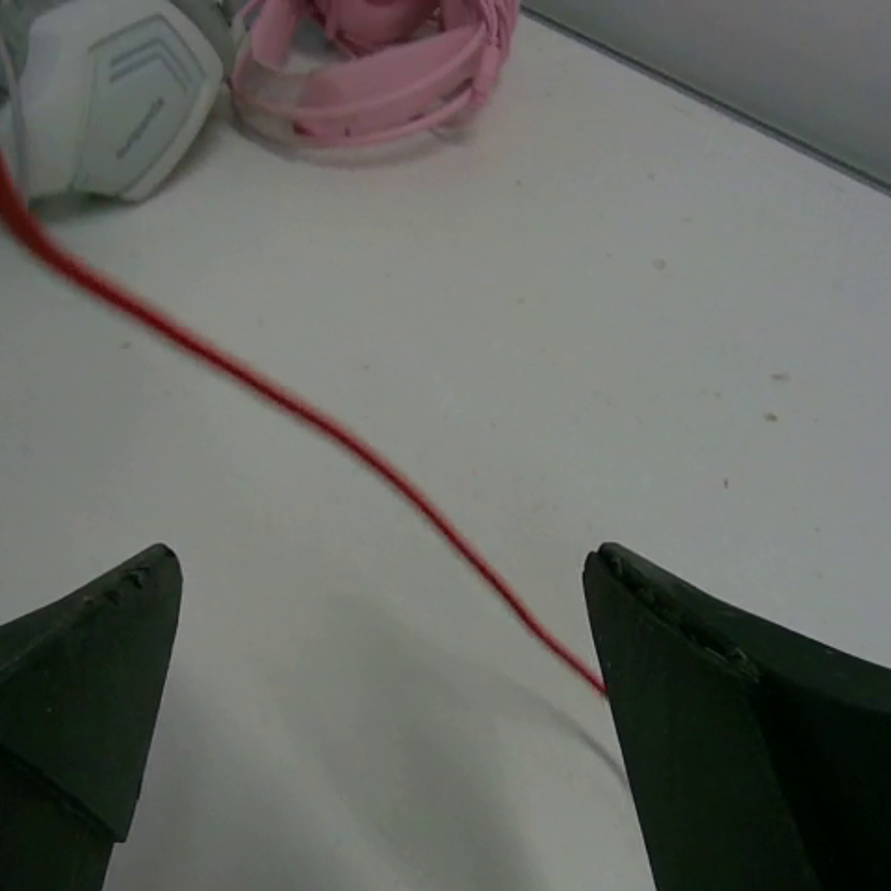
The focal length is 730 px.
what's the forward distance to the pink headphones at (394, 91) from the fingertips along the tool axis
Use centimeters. 33.9 cm
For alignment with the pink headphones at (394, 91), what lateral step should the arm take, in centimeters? 0.6 cm to the right
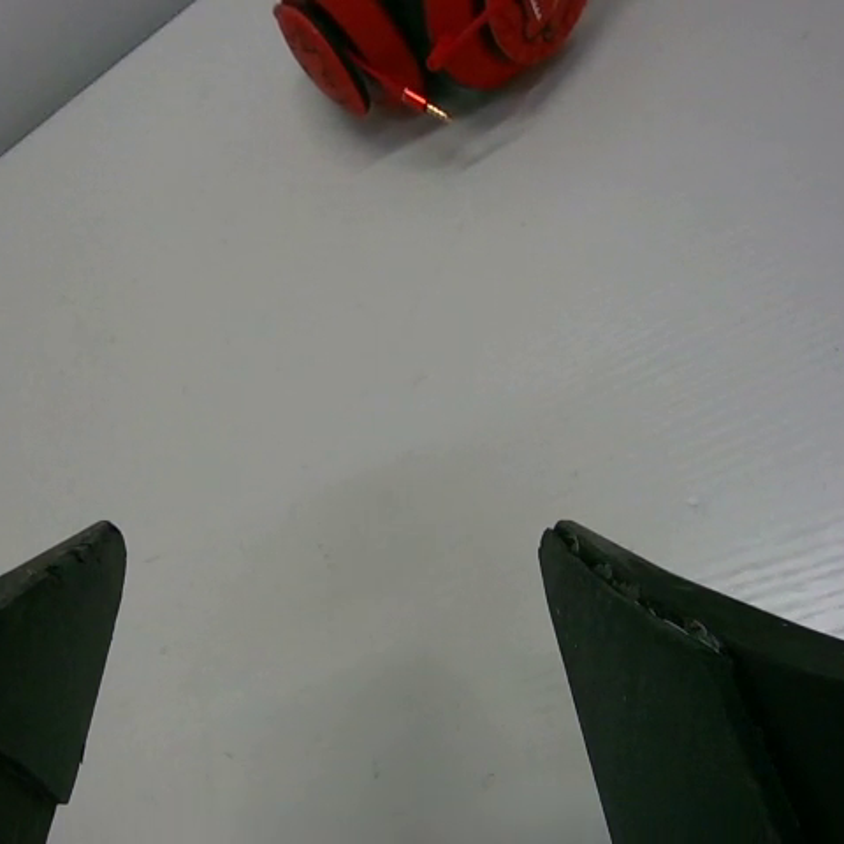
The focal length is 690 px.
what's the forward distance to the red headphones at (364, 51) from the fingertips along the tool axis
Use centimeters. 23.3 cm
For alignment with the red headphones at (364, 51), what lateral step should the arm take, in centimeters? 1.4 cm to the right
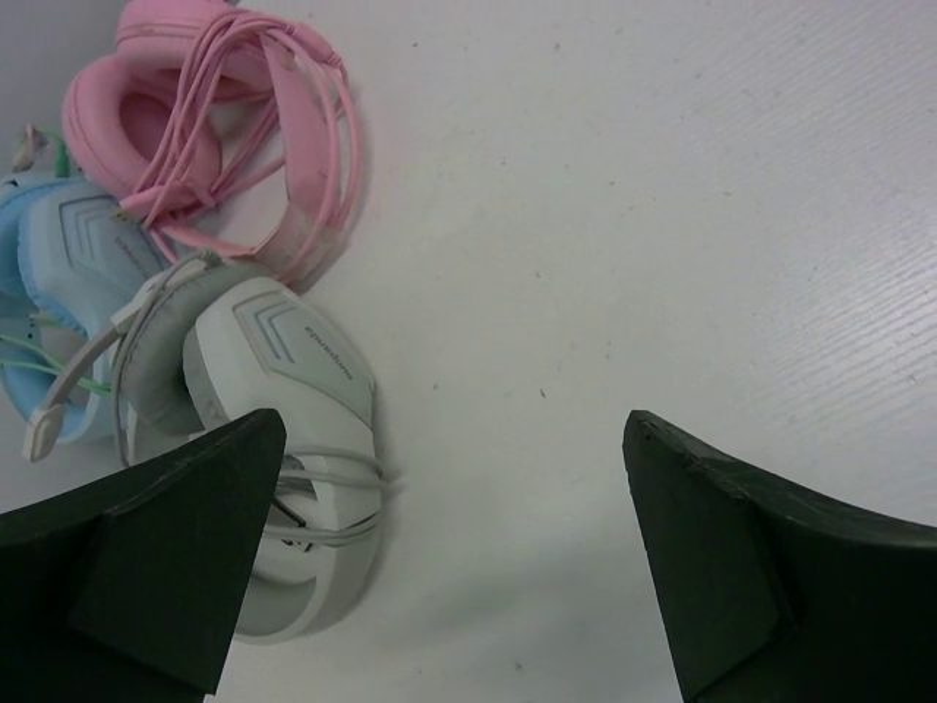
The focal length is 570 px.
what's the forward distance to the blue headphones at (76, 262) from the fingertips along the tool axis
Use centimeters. 21.0 cm
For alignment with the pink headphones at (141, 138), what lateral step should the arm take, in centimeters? 22.1 cm to the left
